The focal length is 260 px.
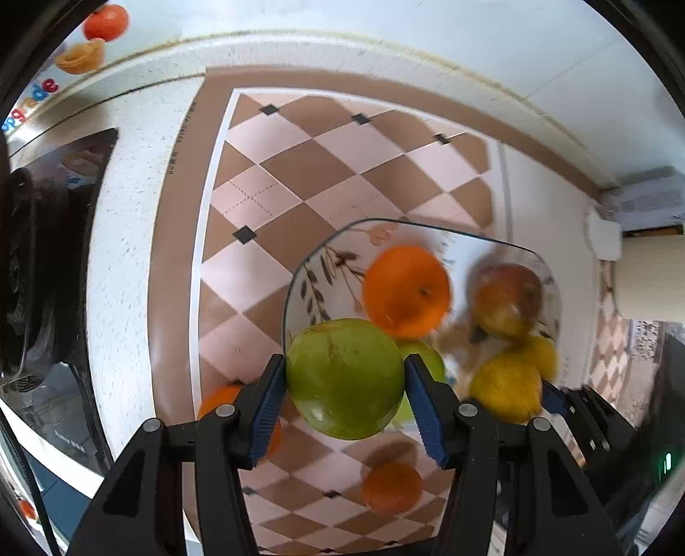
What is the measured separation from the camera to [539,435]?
0.052 meters

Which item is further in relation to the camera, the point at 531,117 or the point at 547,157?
the point at 547,157

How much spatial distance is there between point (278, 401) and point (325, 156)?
18.6 centimetres

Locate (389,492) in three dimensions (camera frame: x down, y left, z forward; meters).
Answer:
(0.167, -0.037, 0.168)

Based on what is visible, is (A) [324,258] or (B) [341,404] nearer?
(B) [341,404]

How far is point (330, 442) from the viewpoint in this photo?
20.2 centimetres

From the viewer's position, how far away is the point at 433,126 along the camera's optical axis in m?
0.214

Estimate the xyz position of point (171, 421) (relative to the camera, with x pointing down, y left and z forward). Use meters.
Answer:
(0.118, 0.156, 0.177)

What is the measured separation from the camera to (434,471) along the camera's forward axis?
22.2 cm

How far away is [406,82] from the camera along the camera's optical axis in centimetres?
20.3

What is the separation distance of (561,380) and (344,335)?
1.167 ft

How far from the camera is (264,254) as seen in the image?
0.627 ft

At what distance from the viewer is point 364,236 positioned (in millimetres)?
182

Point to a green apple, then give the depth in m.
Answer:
[344, 378], 0.095 m

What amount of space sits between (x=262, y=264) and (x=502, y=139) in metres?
0.297

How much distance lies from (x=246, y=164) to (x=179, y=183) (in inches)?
2.40

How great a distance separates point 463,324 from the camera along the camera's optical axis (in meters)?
0.213

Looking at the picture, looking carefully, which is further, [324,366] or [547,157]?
[547,157]
